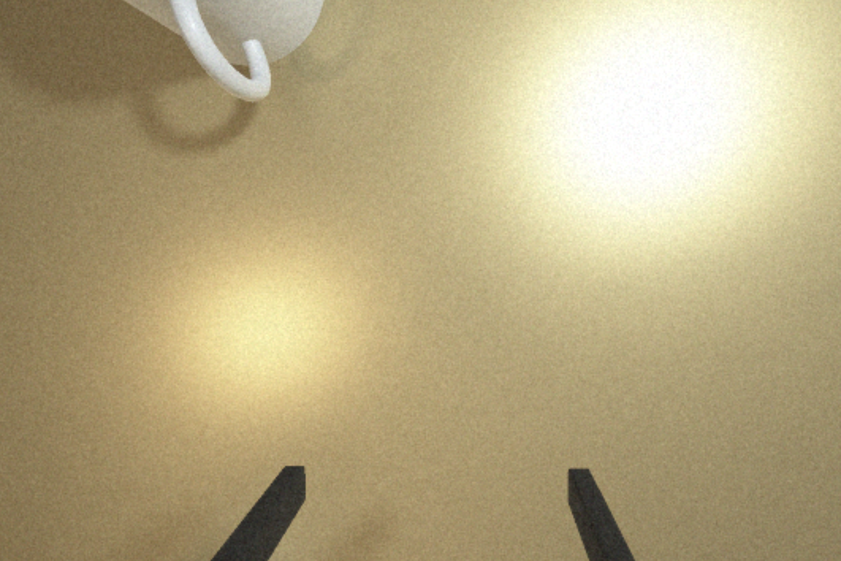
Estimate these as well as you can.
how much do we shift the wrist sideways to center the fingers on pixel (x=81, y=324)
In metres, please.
left: 0.23 metres
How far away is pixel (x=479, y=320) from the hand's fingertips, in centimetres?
about 15 centimetres
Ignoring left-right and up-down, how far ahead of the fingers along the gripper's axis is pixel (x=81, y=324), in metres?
about 0.15 metres
